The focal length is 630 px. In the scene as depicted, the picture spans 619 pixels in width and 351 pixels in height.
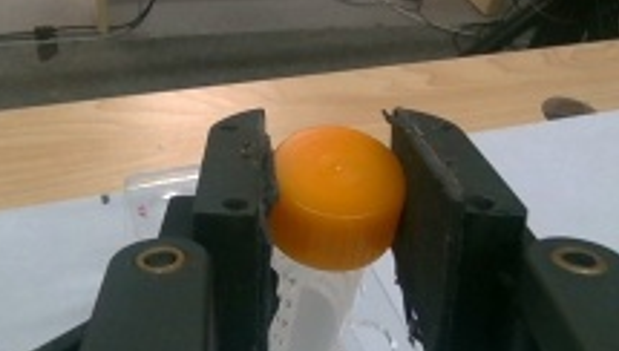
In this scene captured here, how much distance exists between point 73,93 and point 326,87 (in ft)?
3.561

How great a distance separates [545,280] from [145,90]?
1436 millimetres

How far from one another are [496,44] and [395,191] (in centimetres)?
159.8

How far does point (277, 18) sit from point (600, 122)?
140.0 centimetres

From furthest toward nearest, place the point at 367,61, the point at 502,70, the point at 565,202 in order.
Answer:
1. the point at 367,61
2. the point at 502,70
3. the point at 565,202

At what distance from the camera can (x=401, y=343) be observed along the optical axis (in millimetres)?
212

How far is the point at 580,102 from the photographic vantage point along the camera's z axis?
19.61 inches

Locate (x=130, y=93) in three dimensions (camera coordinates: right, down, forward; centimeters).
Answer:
(-41.4, -19.0, 141.8)

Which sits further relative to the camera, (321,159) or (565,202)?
(565,202)

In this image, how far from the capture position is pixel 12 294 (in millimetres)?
273

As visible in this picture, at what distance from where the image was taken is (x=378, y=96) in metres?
0.457

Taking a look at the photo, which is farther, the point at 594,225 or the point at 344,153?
the point at 594,225

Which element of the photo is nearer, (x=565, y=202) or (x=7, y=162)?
(x=7, y=162)

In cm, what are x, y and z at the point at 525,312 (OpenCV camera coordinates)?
(2.5, 1.6, 7.5)

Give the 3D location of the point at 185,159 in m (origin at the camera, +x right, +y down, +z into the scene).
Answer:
(-0.076, -0.010, 0.380)

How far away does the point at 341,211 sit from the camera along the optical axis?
0.095 m

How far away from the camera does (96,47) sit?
151.7 centimetres

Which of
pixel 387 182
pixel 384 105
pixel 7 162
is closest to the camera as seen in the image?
pixel 387 182

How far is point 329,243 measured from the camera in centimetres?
9.5

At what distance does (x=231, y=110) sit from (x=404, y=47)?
1.412 meters

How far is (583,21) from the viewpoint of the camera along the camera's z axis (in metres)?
1.542

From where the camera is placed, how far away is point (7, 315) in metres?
0.265

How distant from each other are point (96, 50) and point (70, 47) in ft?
0.207
